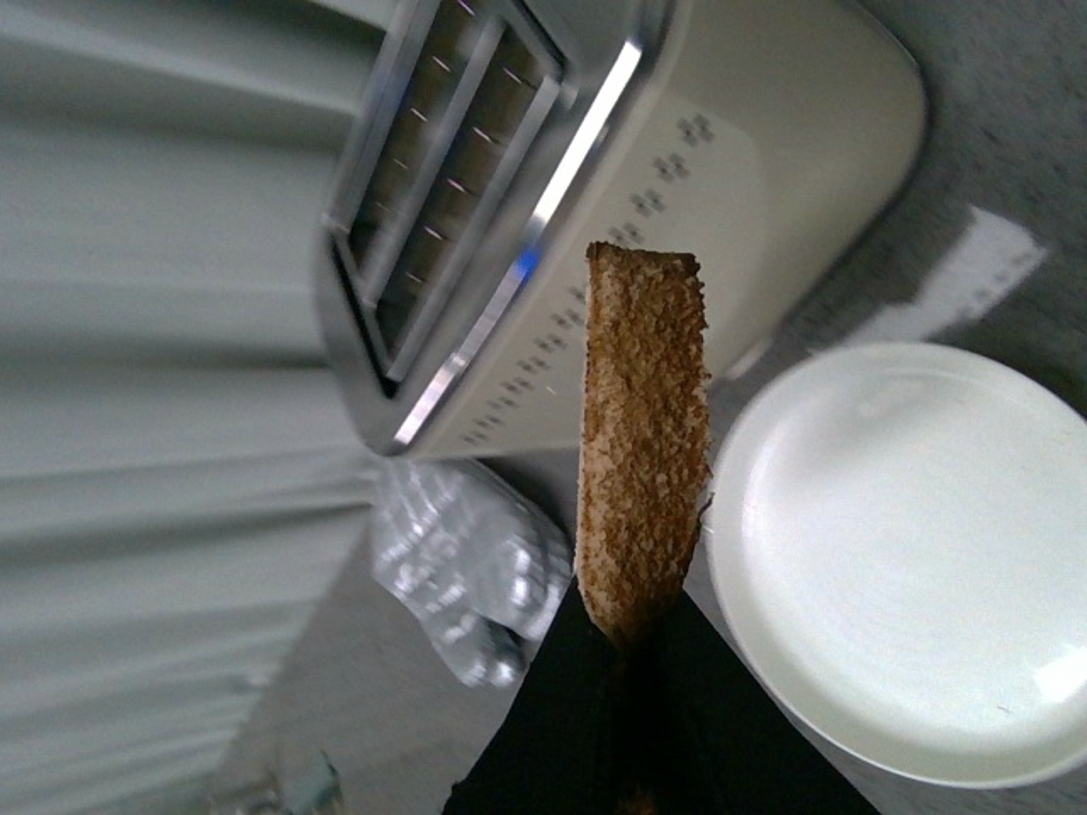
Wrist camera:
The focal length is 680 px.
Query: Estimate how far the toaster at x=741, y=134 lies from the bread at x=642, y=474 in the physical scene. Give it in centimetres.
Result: 17.3
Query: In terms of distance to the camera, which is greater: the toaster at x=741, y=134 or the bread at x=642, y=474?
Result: toaster
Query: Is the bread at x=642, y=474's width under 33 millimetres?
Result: yes
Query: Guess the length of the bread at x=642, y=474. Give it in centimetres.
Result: 4.8
